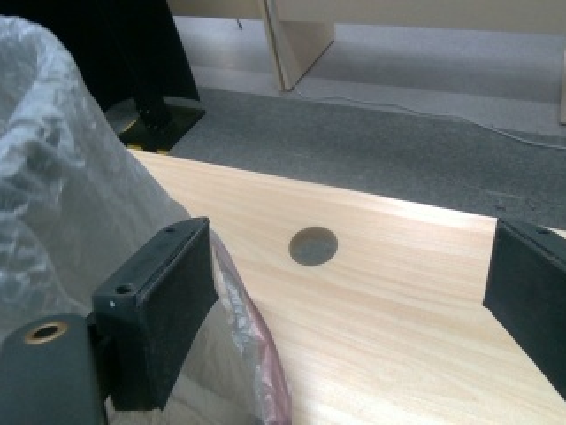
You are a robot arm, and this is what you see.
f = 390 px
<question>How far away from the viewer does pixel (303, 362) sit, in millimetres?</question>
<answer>About 314 millimetres.</answer>
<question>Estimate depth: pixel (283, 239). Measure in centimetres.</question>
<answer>About 40.4 centimetres.</answer>
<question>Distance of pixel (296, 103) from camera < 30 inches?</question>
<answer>No.</answer>
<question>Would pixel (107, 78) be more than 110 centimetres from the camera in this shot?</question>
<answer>Yes.</answer>
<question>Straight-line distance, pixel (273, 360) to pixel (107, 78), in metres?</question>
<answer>About 1.723 metres.</answer>
